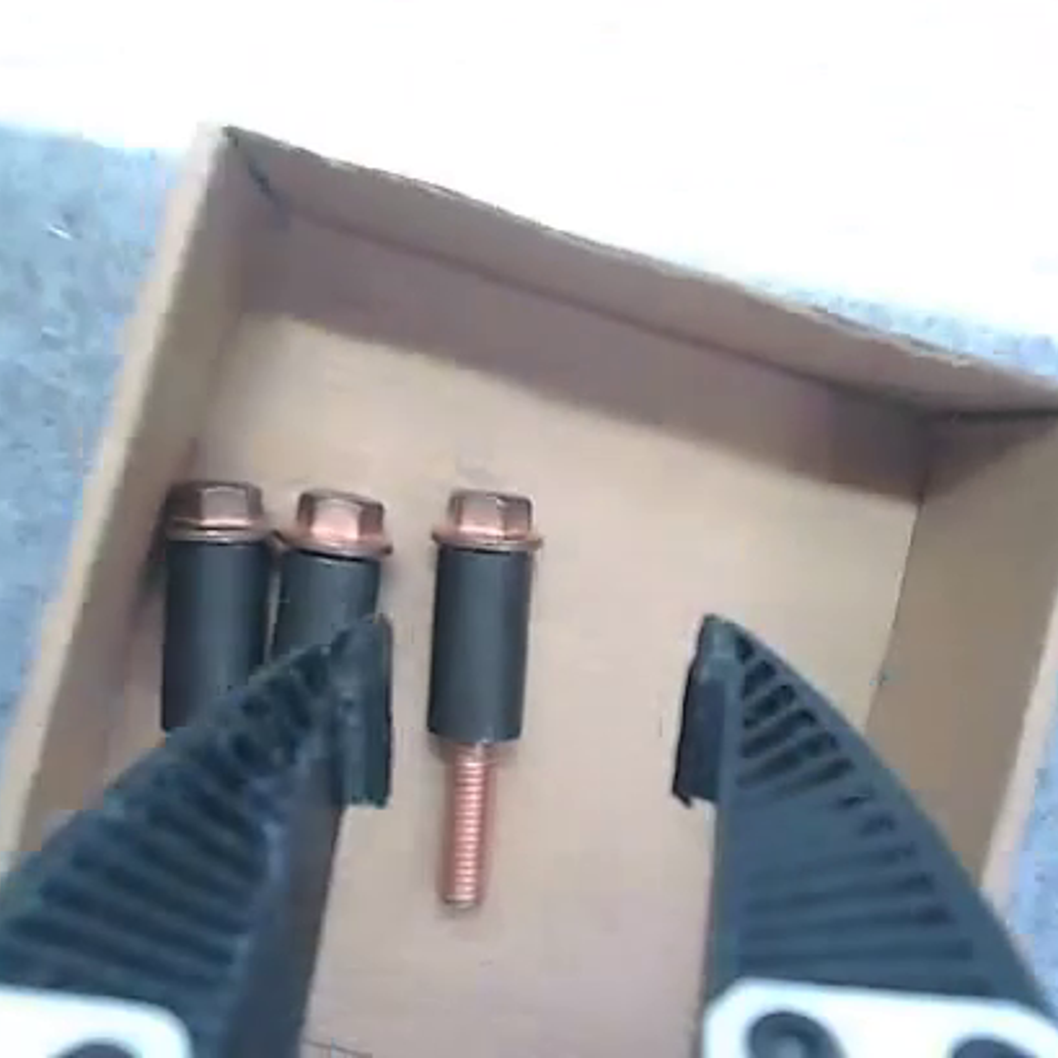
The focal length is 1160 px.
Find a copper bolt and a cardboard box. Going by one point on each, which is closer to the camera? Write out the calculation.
Copper bolt: at (342, 526), depth ≈ 20.2 cm
Cardboard box: at (854, 490), depth ≈ 23.1 cm
Compare the depths: 20.2 < 23.1
Answer: copper bolt
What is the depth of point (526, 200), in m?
0.225
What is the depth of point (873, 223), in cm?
23.2
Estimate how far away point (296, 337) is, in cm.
21.9
